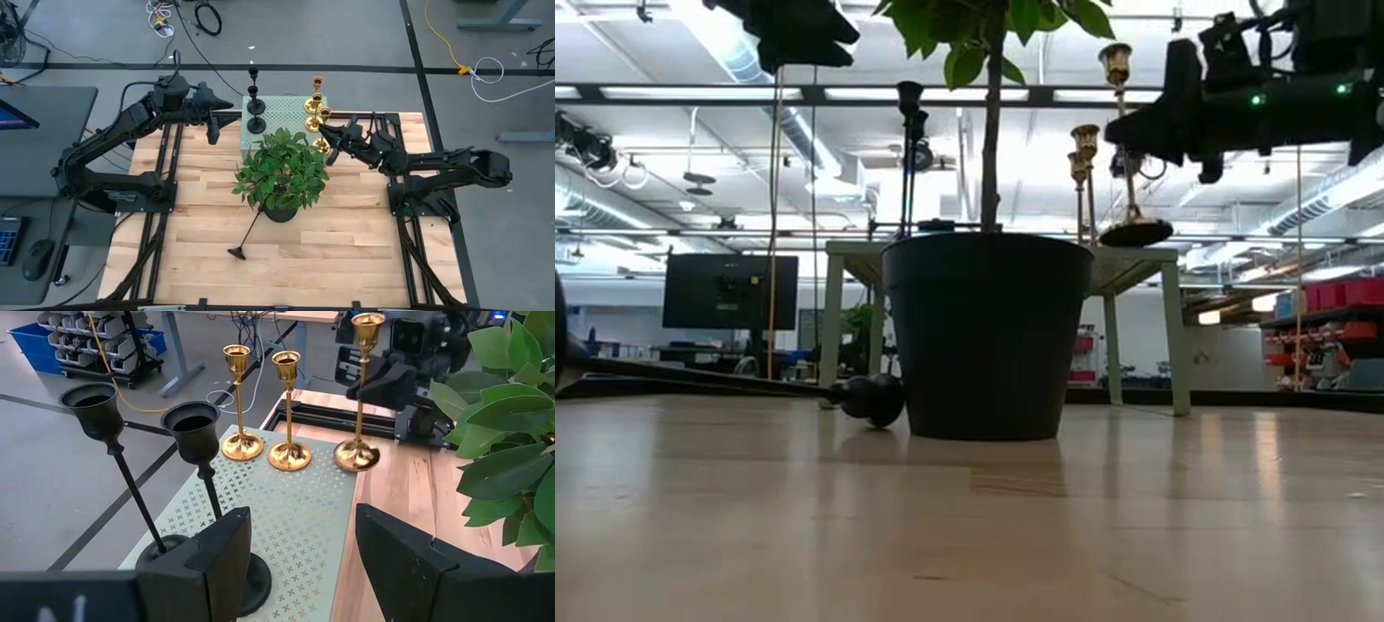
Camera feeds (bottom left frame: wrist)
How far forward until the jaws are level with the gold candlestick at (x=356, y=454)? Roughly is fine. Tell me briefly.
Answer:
Looks like 29 cm.
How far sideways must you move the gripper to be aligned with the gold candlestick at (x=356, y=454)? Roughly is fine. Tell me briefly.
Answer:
That's 10 cm to the right.
